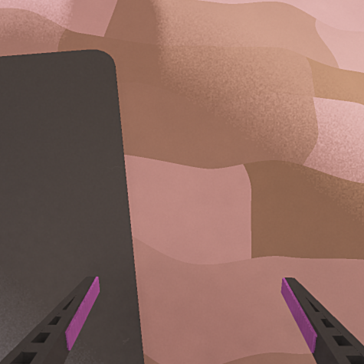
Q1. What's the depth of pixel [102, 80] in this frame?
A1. around 0.186 metres

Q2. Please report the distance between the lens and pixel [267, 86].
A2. around 0.192 metres

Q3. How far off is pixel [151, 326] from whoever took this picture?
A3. around 0.134 metres

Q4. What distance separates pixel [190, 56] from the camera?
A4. around 0.199 metres

